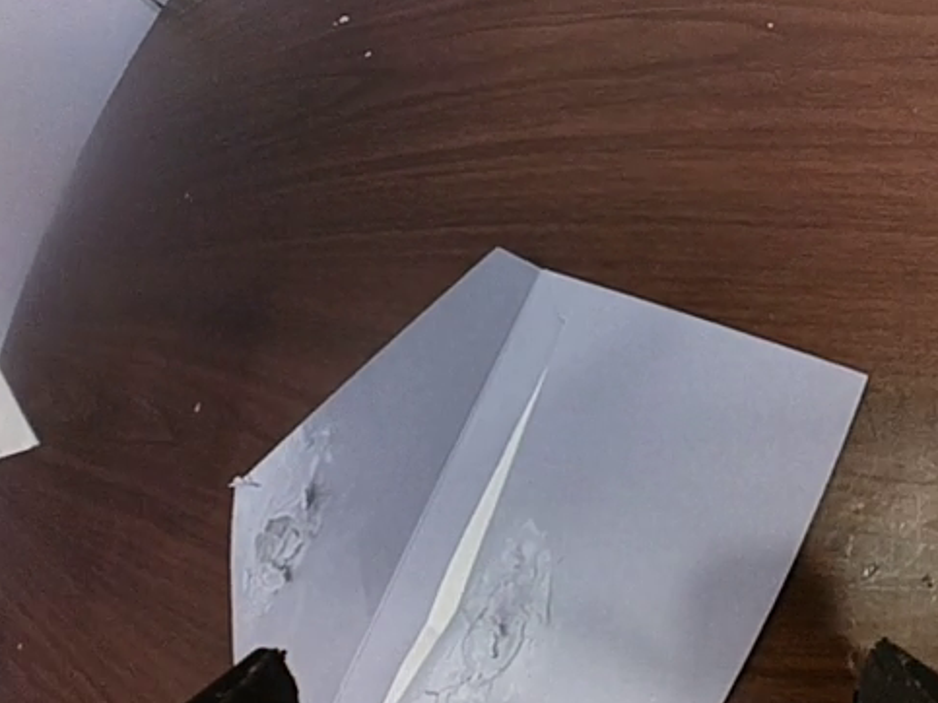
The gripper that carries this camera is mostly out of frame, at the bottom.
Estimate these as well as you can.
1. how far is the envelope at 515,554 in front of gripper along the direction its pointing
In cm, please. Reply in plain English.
The forward distance from the fingertips along the tool axis to the envelope at 515,554 is 8.6 cm.
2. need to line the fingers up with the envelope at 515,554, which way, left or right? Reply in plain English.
To line up with the envelope at 515,554, the gripper must shift left.
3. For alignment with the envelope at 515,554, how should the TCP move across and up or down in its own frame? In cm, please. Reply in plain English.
In the gripper frame, pointing the fingers straight at the envelope at 515,554 calls for a shift of 1.7 cm left and 4.5 cm down.
